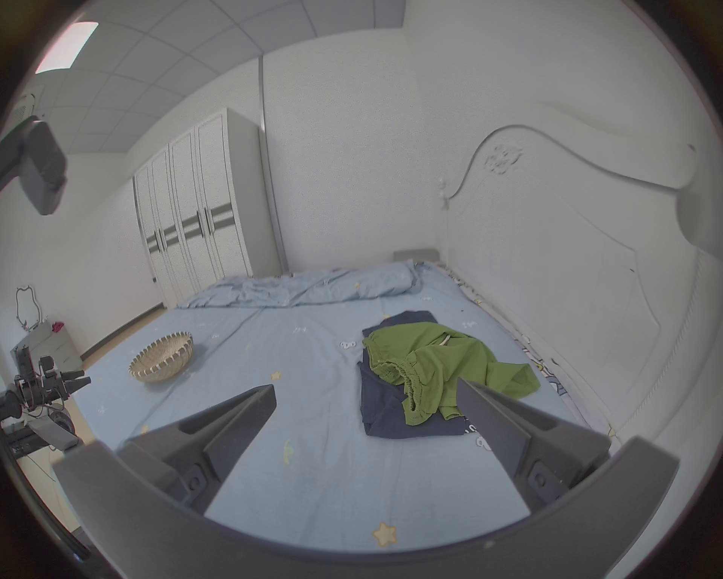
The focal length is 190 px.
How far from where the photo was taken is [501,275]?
0.618 m

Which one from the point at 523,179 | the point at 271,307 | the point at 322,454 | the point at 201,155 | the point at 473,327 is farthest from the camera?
the point at 201,155

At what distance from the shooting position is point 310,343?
24.82 inches

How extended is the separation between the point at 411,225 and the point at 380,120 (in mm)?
1040

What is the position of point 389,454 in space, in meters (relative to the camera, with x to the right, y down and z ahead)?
(0.051, 0.289, 0.279)

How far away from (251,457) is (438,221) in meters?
1.779

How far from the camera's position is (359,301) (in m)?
0.910

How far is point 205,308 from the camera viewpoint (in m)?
1.043

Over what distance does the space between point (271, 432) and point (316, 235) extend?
70.46 inches

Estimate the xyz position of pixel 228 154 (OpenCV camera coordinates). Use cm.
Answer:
(-105.5, -107.9, 117.4)

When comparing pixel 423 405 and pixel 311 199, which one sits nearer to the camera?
pixel 423 405

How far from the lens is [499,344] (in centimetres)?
49.3

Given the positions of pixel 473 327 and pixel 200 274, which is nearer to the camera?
pixel 473 327

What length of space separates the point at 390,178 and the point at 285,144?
1081 mm

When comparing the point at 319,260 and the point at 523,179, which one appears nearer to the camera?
the point at 523,179

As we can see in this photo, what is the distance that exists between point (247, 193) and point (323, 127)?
93.5cm

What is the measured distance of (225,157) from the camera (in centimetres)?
118.2

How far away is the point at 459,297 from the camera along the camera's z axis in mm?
802

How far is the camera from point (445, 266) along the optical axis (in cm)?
125.6

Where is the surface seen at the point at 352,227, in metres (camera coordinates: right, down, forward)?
(-0.074, -0.597, 1.832)

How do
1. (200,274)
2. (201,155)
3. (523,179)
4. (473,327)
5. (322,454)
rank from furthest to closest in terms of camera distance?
(200,274), (201,155), (473,327), (523,179), (322,454)

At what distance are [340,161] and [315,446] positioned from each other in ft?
6.502

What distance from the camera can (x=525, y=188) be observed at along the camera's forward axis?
0.416 meters
